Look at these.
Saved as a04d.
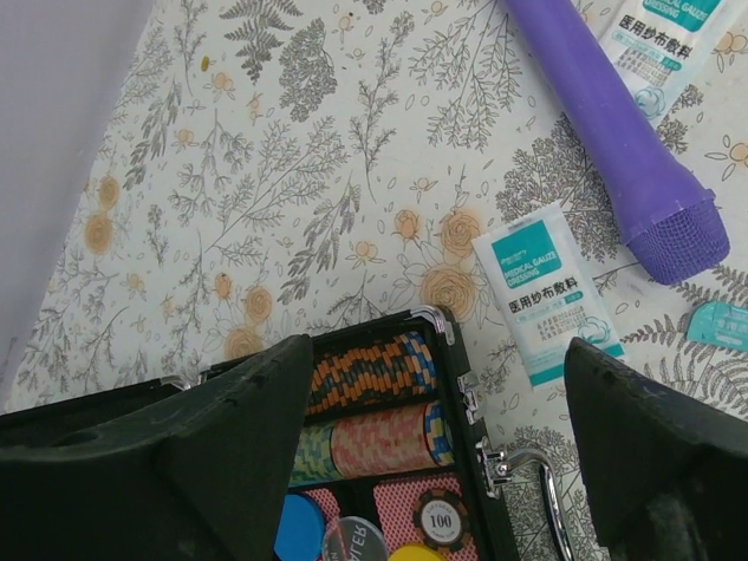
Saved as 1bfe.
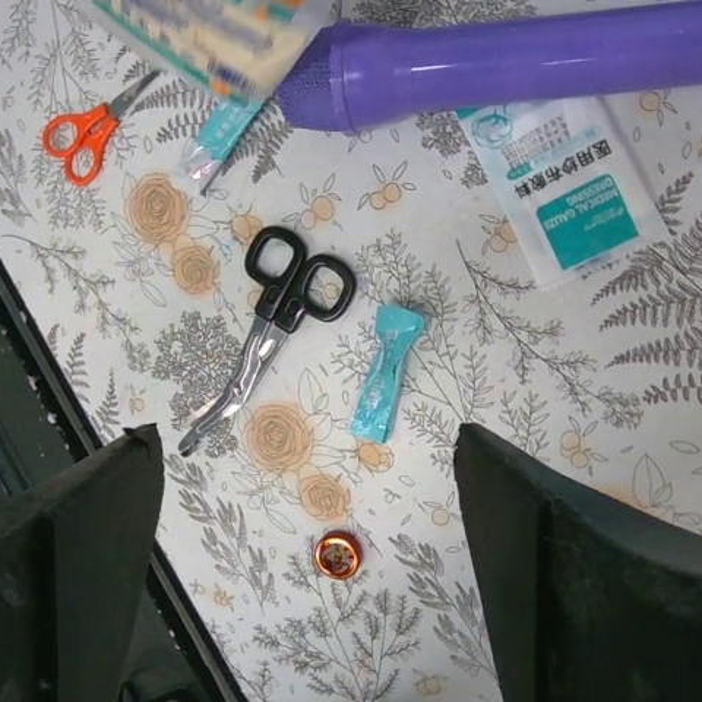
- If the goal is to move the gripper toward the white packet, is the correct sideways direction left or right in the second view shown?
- Right
